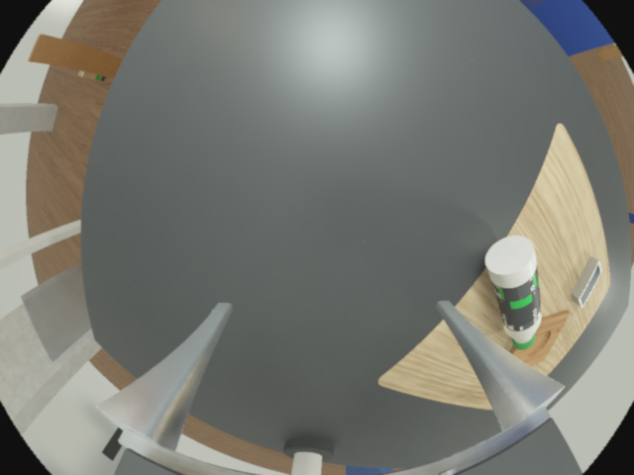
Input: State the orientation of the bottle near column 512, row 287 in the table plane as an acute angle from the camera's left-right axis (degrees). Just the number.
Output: 52
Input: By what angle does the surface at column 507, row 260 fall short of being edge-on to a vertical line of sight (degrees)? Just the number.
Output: 0
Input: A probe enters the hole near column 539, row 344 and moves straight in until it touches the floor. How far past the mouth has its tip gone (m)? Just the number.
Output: 0.006
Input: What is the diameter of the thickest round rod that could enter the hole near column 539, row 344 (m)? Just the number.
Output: 0.049
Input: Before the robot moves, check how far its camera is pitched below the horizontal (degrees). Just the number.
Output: 73
